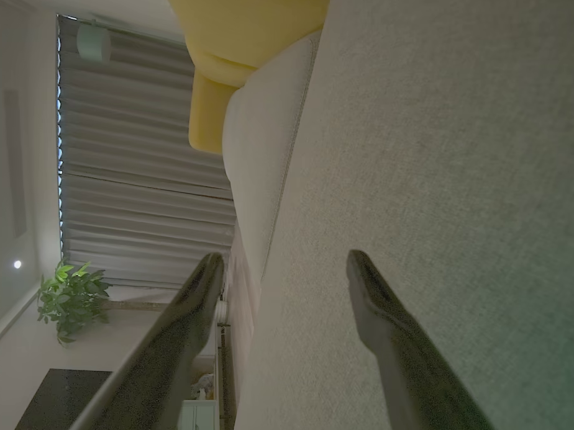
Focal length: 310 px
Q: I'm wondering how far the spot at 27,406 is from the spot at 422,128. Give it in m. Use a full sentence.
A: Going straight from the spot at 422,128 to the spot at 27,406 covers 3.31 m.
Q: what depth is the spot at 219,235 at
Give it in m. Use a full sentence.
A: In this image, the depth of the spot at 219,235 is roughly 3.92 m.
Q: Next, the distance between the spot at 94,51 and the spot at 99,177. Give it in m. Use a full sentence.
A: The Euclidean distance from the spot at 94,51 to the spot at 99,177 measures 1.33 m.
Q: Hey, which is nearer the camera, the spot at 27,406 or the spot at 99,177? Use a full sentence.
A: In the comparison between the spot at 27,406 and the spot at 99,177, the closer to the camera is the spot at 27,406.
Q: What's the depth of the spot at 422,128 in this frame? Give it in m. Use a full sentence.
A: The range from the camera to the spot at 422,128 is 0.16 m.
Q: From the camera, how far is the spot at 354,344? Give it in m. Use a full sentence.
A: The distance from the camera to the spot at 354,344 comes out to 0.18 m.
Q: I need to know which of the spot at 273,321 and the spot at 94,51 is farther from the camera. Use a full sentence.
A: Between the spot at 273,321 and the spot at 94,51, the more distant from the lens is the spot at 94,51.
